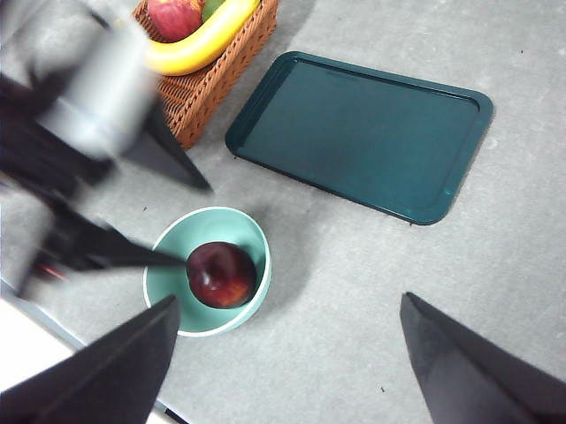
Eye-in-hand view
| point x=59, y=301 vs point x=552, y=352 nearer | point x=552, y=352 |
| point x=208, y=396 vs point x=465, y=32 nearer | point x=208, y=396 |
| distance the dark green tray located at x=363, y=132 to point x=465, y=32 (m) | 0.178 |
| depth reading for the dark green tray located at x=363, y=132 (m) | 0.439 |
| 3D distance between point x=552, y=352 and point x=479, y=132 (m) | 0.210 |
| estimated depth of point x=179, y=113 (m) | 0.439 |
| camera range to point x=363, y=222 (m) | 0.397 |
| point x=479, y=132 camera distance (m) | 0.401 |
